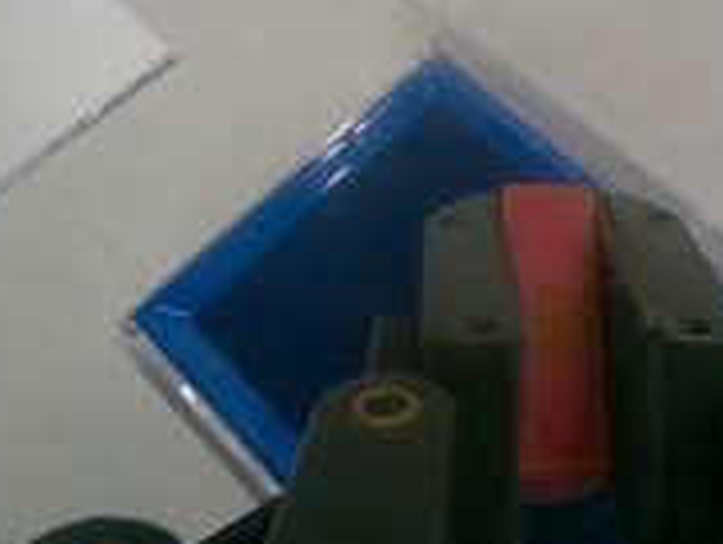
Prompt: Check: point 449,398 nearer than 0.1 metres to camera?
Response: yes

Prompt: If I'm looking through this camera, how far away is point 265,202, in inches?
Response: 6.9 inches

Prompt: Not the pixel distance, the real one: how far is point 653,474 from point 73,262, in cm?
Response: 15.2 centimetres

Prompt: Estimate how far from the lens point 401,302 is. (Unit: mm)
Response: 165 millimetres

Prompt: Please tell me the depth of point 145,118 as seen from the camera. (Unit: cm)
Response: 20.9 centimetres

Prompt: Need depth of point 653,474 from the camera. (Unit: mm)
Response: 75 millimetres

